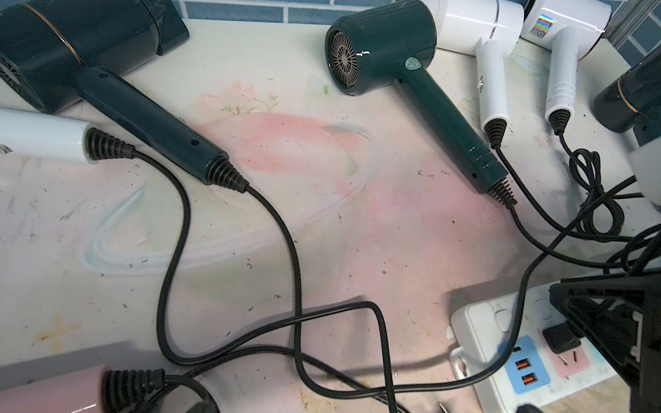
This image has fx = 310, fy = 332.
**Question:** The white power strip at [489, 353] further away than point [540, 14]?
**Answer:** No.

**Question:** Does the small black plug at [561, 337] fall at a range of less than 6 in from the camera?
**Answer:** No.

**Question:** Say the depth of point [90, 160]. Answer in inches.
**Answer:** 10.9

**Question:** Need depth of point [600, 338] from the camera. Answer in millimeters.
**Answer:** 181

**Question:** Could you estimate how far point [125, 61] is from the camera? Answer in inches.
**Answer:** 12.2

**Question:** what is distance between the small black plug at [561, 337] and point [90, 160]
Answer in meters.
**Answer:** 0.395

